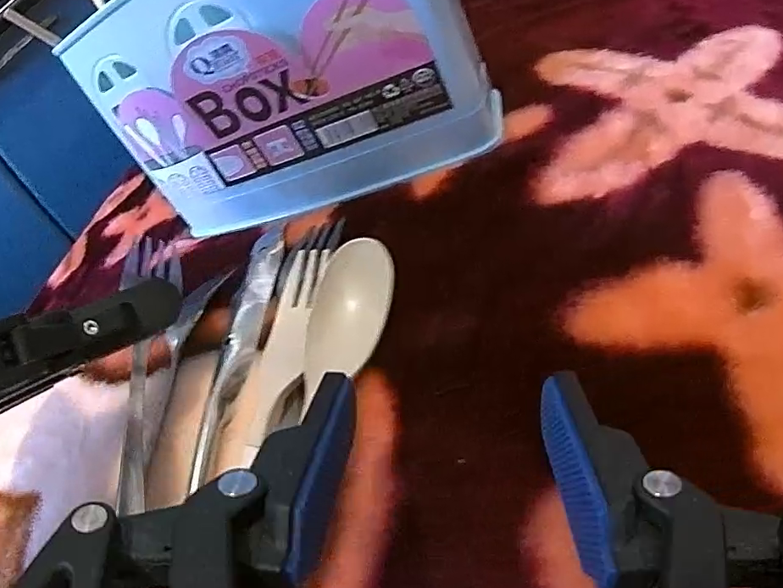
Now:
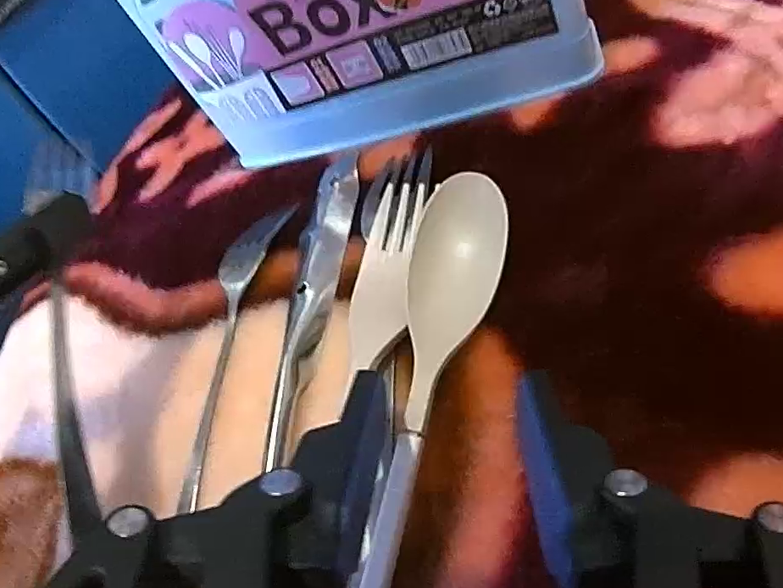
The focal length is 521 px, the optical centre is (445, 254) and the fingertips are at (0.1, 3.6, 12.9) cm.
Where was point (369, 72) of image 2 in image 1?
[291, 151]
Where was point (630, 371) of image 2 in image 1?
[484, 402]
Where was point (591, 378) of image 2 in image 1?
[451, 409]
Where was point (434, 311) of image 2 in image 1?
[325, 359]
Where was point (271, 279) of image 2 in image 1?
[206, 333]
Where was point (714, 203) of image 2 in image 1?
[576, 252]
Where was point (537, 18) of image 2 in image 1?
[432, 96]
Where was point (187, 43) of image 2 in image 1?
[139, 127]
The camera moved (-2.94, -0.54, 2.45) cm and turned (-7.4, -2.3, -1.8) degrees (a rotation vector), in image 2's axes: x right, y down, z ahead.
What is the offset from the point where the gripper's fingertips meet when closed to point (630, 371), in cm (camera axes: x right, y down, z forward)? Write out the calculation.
In image 1: (484, 402)
Lens distortion: too large to triangulate
Depth ≈ 11.9 cm
Right of the camera ≈ 4.5 cm
Down from the camera ≈ 2.8 cm
Offset = (right, down, depth) − fingertips = (4.5, 2.8, 11.9) − (0.1, 3.6, 12.9) = (4.4, -0.8, -1.0) cm
Between the fingers? maybe
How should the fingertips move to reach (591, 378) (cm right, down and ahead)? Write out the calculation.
In image 1: (451, 409)
Lens distortion: small
With the camera's turn undone = (451, 409) rotated by (7.4, 2.3, 1.8) degrees = (468, 339)
Shift in x = 468 − 591 = -123 px
Pixels from centre = 468 − 445 = 23 px
Depth = (focal length × move right − pixels from centre × move ahead) ÷ shift = (521 × (-2.94) − 23 × 2.45) ÷ (-123) = (-1531.74 − 56.35) ÷ (-123) = -1588.09 ÷ (-123) = 12.9 cm
Right of the camera ≈ 3.8 cm
Down from the camera ≈ 3.2 cm
Offset = (right, down, depth) − fingertips = (3.8, 3.2, 12.9) − (0.1, 3.6, 12.9) = (3.7, -0.4, 0.0) cm
Between the fingers? maybe
